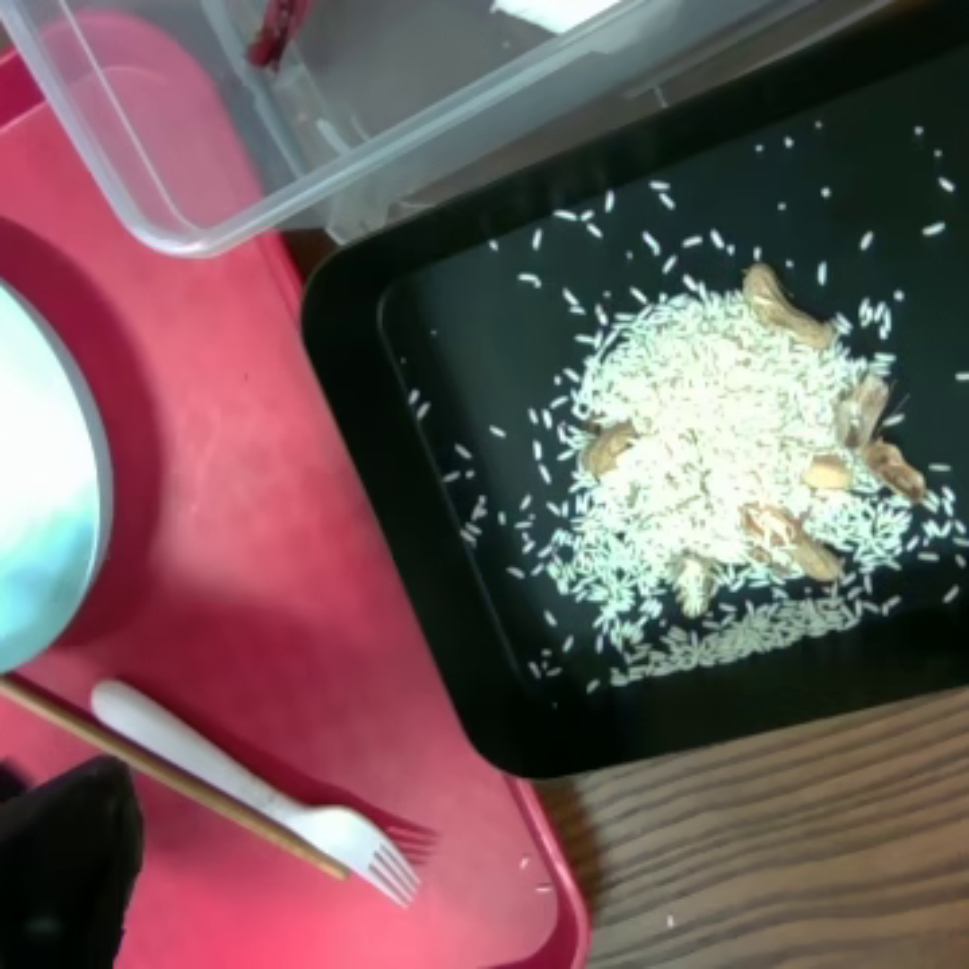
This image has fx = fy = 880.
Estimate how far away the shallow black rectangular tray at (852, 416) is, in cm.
26.6
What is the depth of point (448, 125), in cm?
19.0
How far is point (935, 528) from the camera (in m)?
0.285
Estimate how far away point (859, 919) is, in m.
0.327
